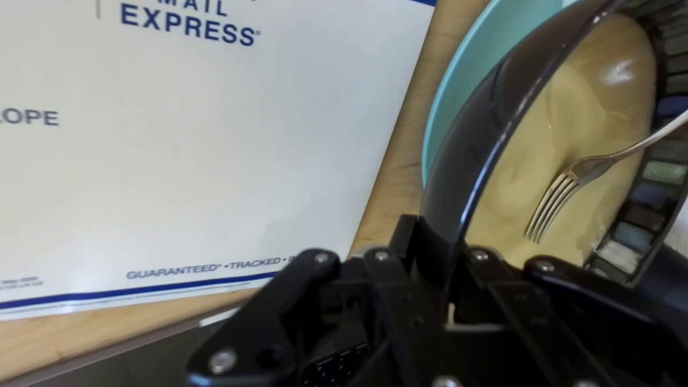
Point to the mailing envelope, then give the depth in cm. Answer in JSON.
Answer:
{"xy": [204, 150], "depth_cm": 23.1}

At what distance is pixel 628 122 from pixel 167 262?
0.29 m

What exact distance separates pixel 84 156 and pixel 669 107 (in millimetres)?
306

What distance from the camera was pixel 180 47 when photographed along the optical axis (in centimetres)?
19.6

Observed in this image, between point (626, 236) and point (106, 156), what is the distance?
0.31 m

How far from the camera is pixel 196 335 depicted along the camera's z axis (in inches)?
12.10

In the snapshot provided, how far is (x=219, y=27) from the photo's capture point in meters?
0.20

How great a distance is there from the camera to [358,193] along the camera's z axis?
0.30 metres

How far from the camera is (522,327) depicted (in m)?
0.09

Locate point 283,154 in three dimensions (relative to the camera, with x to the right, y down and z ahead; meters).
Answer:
(-0.042, -0.026, 0.254)

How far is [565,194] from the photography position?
0.23 metres

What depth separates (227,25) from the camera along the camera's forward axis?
0.652ft

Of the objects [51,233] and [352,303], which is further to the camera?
[51,233]

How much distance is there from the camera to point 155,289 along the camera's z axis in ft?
0.90

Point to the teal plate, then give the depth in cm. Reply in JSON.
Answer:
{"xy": [461, 80], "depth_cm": 27.2}

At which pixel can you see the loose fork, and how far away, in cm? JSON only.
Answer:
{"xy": [588, 167], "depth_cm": 22.8}

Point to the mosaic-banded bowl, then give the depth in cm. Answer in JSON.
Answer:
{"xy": [543, 139], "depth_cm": 21.5}

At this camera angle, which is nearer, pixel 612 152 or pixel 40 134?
pixel 40 134

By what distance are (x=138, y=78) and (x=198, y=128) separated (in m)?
0.04

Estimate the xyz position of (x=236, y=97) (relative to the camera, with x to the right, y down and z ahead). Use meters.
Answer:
(-0.063, -0.055, 0.221)
